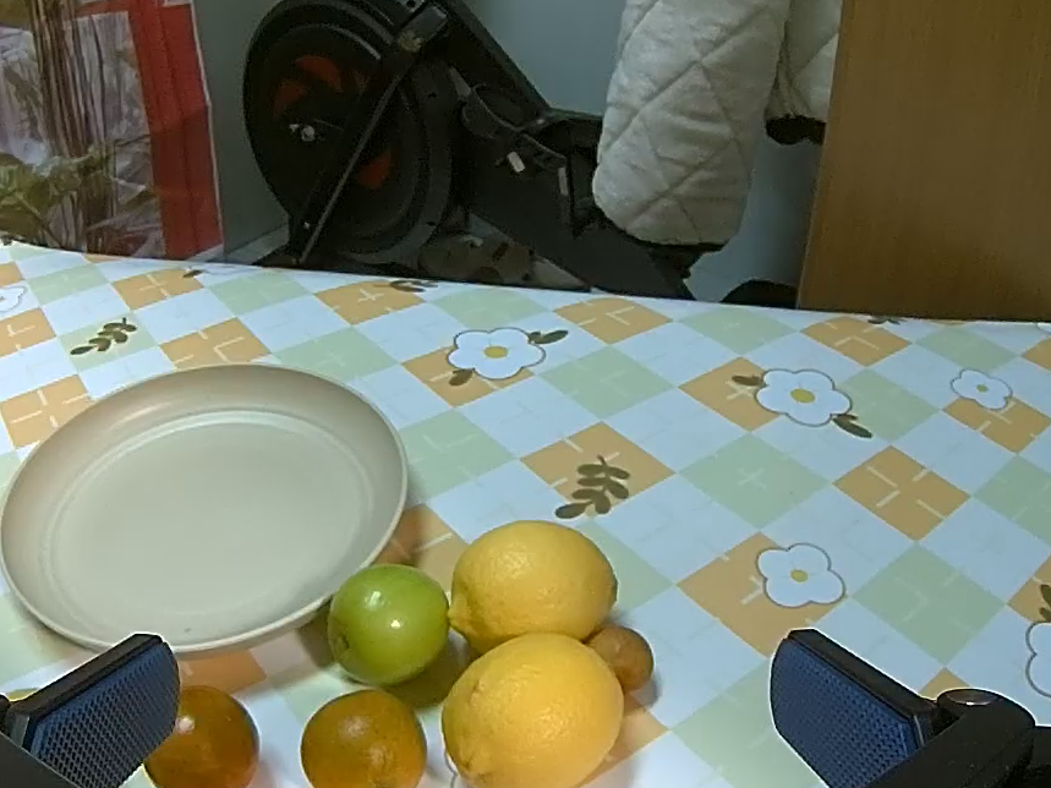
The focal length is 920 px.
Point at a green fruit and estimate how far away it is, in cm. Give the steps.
Pixel: (388, 623)
Opposite edges: (326, 627), (449, 627)
Size in pixels = 449 - 326 = 123 px
True size: about 4.7 cm
Depth = focal length * true size / size in pixels = 920 * 4.7 / 123 = 35.2 cm
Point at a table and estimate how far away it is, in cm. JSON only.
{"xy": [883, 452], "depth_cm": 45.8}
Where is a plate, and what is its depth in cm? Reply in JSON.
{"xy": [204, 507], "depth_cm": 43.0}
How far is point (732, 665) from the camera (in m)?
0.355
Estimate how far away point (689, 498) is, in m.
0.435
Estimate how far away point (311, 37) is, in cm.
132.8
